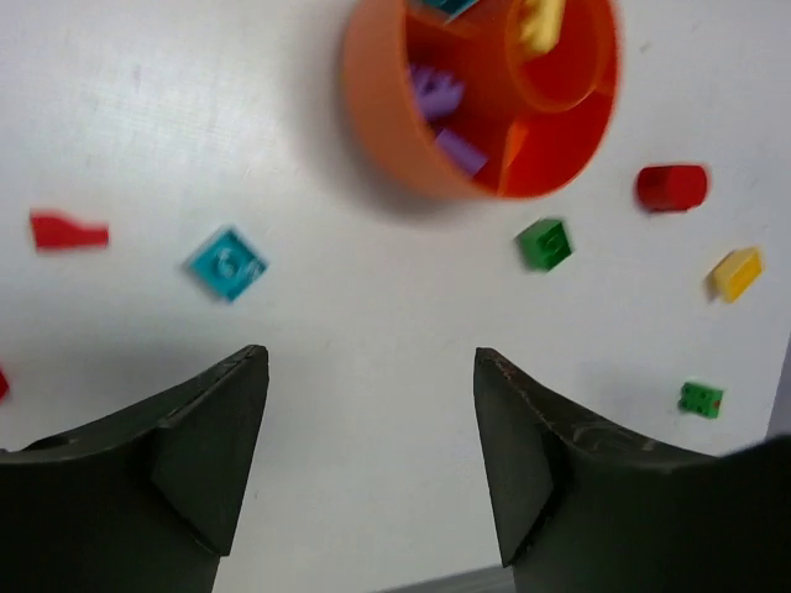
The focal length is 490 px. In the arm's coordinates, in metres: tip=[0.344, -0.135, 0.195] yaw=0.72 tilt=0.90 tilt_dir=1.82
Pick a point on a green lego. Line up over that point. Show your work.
Green lego: at (545, 246)
Going straight down, the gripper lands at: (241, 301)
Gap right in the picture: about 0.227 m
Gap up in the picture: about 0.033 m
Picture right, in the arm's axes = (cos(yaw), sin(yaw)) = (cos(0.72), sin(0.72)) = (0.752, 0.659)
Picture up, in the arm's axes = (-sin(yaw), cos(yaw)) = (-0.659, 0.752)
Move = gap right * picture right + gap up * picture up = 0.227 * (0.752, 0.659) + 0.033 * (-0.659, 0.752) = (0.149, 0.174) m
New position = tip + move = (0.344, -0.135) + (0.149, 0.174) = (0.493, 0.039) m
Length of the move = sqrt(0.149^2 + 0.174^2) = 0.229 m
Already lined up (within 0.02 m)? 0.229 >= 0.02, so no
